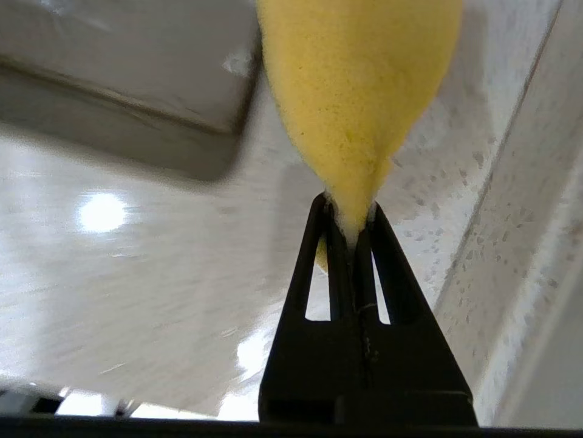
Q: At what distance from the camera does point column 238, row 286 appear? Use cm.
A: It's about 18.0 cm away.
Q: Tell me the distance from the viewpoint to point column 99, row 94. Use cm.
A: Looks like 16.7 cm.
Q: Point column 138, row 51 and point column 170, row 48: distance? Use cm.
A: Roughly 1.4 cm.
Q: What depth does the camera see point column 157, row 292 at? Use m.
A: Maybe 0.177 m.
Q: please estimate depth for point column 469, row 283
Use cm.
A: The depth is 16.2 cm.
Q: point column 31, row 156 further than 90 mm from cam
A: Yes.
